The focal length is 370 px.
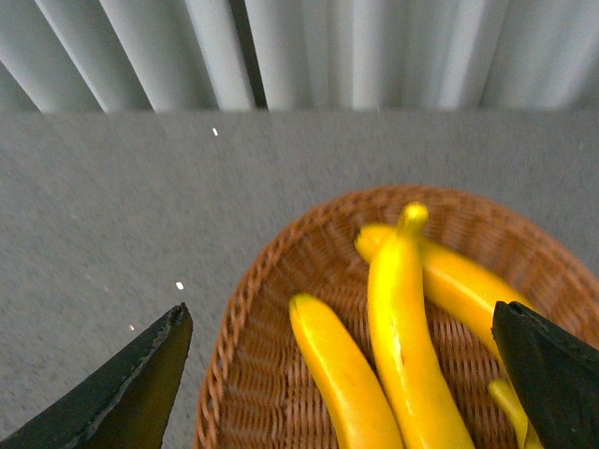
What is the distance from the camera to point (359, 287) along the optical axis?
0.313m

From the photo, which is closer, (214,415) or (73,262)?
(214,415)

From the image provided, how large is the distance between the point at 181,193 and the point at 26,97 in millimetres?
373

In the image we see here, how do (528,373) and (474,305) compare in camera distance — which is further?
(474,305)

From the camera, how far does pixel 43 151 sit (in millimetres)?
507

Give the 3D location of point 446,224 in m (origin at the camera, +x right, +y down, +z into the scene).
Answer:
(0.117, -0.004, 0.297)

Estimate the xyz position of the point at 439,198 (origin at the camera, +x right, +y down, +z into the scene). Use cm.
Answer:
(10.9, -2.4, 29.2)

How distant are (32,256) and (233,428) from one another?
30.8cm

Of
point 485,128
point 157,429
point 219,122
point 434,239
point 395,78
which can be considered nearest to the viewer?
point 157,429

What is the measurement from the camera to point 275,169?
0.433 m

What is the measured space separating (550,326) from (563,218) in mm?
315

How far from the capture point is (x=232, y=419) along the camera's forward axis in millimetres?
227

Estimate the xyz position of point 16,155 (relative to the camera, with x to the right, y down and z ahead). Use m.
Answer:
(-0.390, -0.101, 0.507)

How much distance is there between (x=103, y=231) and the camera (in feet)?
1.314

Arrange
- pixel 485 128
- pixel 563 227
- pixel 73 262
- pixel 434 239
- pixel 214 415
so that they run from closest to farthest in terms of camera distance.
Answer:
1. pixel 214 415
2. pixel 434 239
3. pixel 563 227
4. pixel 73 262
5. pixel 485 128

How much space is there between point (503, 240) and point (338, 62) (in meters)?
0.308

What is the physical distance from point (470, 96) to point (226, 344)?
16.34 inches

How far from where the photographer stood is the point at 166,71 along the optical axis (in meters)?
0.498

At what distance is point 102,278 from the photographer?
36.4 cm

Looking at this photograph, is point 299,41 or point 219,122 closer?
point 299,41

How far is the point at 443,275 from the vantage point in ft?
0.891

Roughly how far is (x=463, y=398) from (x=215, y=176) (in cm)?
33.2

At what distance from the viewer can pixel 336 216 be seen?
29.8 centimetres
